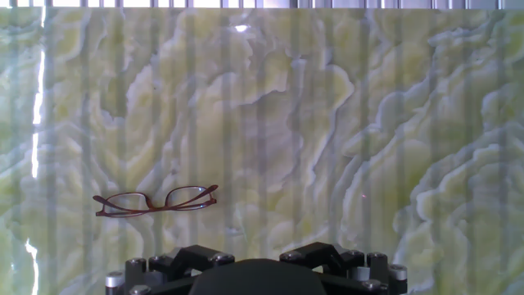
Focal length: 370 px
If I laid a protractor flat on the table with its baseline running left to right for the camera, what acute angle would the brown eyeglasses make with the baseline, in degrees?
approx. 6°
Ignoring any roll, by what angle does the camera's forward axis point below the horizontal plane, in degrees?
approx. 89°
